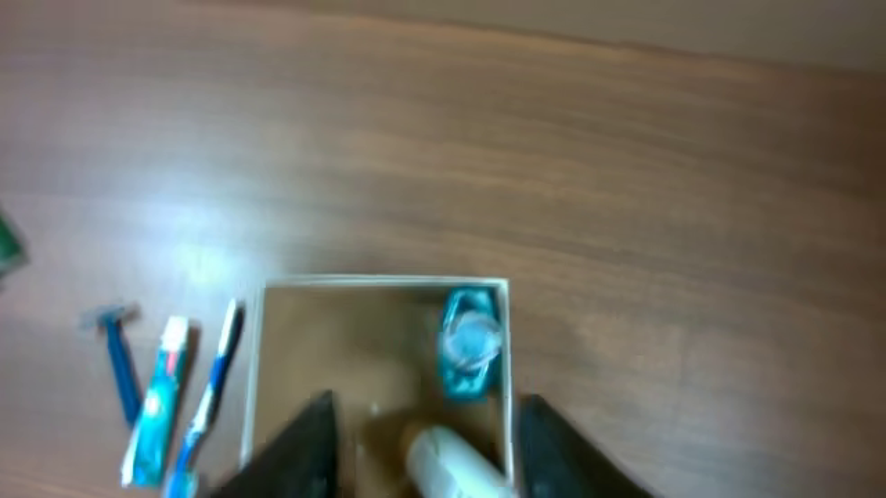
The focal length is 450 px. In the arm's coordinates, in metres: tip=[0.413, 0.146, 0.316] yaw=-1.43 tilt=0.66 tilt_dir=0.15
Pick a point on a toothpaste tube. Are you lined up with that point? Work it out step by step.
Toothpaste tube: pixel (143, 468)
Going straight down, the gripper lands at: (440, 375)
Gap right in the picture: about -0.265 m
Gap up in the picture: about -0.089 m
Picture right, in the arm's axes = (cos(yaw), sin(yaw)) = (cos(-1.43), sin(-1.43)) = (0.140, -0.990)
Picture up, in the arm's axes = (-sin(yaw), cos(yaw)) = (0.990, 0.140)
Move = gap right * picture right + gap up * picture up = -0.265 * (0.140, -0.990) + (-0.089) * (0.990, 0.140) = (-0.125, 0.250) m
Target = tip + move = (0.413, 0.146) + (-0.125, 0.250) = (0.288, 0.396) m
Length of the move = sqrt((-0.125)^2 + 0.250^2) = 0.280 m
Lined up (within 0.02 m)? 0.280 >= 0.02, so no
